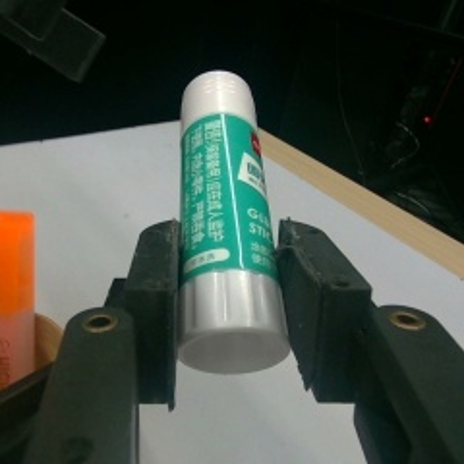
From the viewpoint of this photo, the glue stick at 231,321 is 7.5 cm away.
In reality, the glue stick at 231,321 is 1.9 cm wide.
